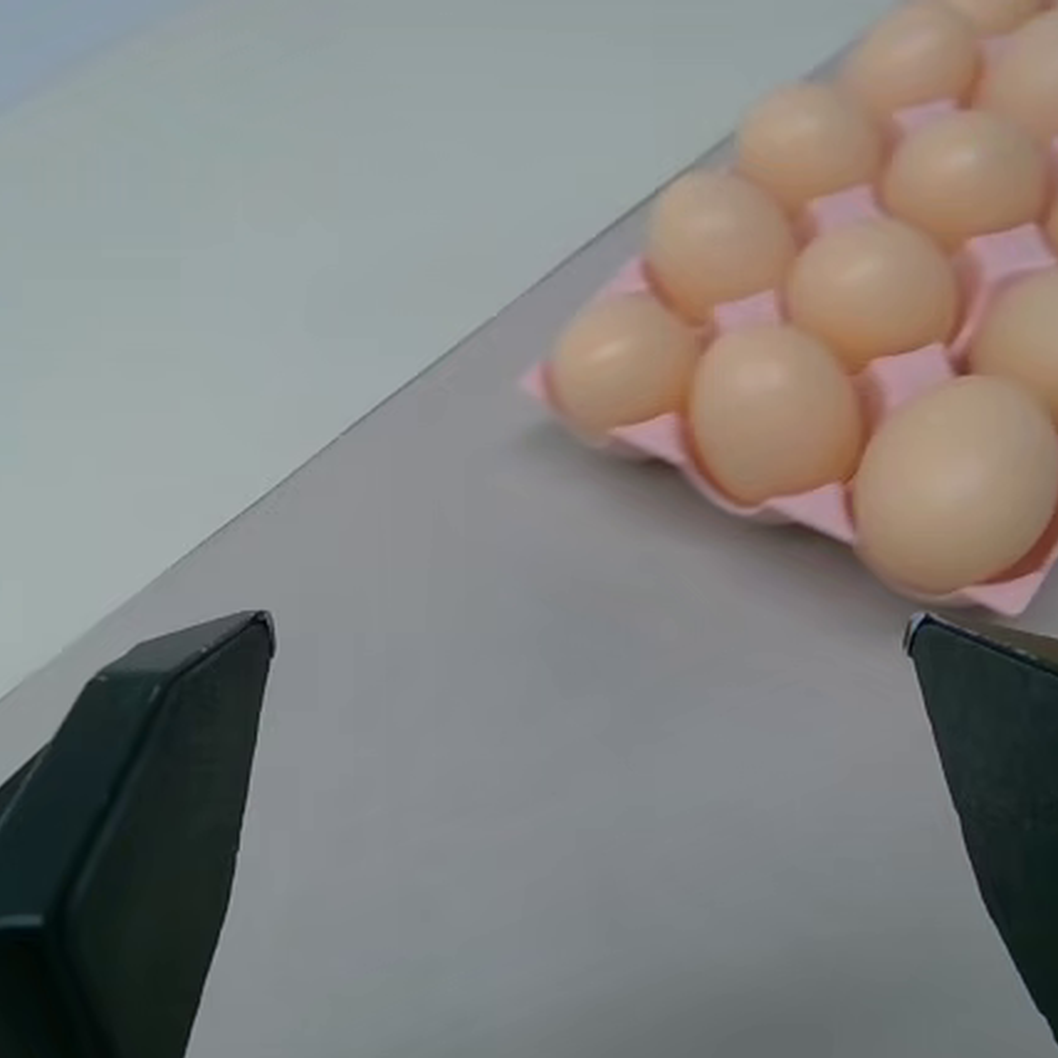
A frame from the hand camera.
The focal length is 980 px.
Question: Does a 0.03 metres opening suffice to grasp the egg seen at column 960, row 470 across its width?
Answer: nope

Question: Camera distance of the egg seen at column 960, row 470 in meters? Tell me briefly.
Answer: Roughly 0.200 metres from the viewpoint.

